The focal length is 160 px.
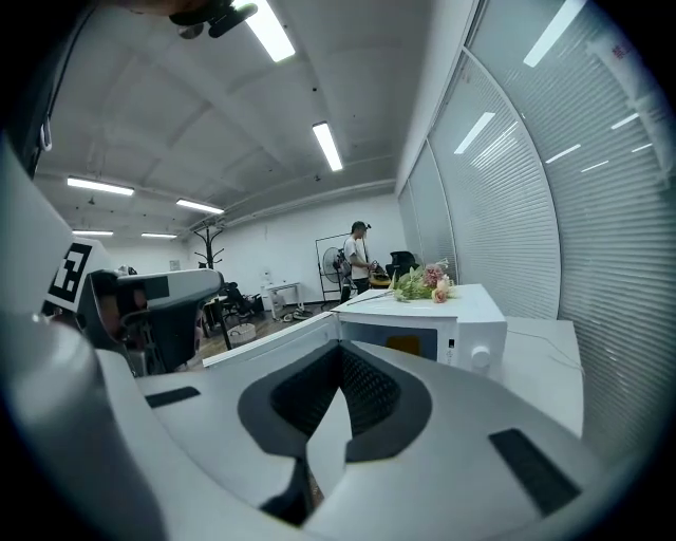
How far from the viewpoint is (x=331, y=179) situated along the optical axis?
4.023 m

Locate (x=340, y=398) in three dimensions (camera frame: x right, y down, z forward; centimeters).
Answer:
(0.5, 41.8, 42.0)

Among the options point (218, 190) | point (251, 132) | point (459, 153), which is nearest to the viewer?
point (459, 153)

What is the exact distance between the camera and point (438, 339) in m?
0.315

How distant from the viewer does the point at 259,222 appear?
15.706 feet

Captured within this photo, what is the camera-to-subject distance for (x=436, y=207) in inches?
70.42

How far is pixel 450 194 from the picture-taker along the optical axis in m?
1.394

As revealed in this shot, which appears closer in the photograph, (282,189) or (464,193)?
(464,193)

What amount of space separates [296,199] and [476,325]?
4688mm

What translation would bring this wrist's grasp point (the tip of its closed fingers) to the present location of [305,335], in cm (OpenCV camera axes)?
(-8.5, 13.8, 31.1)

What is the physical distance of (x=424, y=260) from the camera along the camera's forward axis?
2.690 meters

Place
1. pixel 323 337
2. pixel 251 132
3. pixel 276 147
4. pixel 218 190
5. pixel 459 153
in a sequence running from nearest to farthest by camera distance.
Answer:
pixel 323 337 → pixel 459 153 → pixel 251 132 → pixel 276 147 → pixel 218 190

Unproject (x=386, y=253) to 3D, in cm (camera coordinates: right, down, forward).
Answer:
(120.1, -34.5, 398.1)

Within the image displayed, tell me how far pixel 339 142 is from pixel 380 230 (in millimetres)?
2348

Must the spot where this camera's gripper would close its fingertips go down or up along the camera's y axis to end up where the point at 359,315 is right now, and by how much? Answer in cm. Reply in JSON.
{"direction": "down", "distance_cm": 8.5}

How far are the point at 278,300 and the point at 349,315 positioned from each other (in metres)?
4.769

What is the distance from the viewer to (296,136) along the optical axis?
2754 mm

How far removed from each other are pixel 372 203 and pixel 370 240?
0.991m

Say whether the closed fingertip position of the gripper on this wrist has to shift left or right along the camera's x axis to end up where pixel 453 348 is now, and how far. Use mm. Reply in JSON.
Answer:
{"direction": "right", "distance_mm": 266}

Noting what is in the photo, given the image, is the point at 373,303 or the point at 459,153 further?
the point at 459,153

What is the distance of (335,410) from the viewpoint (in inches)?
14.40

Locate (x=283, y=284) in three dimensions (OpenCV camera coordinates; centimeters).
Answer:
(-157.5, 51.8, 439.2)

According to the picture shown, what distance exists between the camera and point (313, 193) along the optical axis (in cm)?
415.9

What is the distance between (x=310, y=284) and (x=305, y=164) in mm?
3342

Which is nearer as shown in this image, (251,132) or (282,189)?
(251,132)

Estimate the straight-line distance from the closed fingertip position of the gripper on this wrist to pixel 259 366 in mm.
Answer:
327

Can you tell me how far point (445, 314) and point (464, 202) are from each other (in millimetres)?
1458
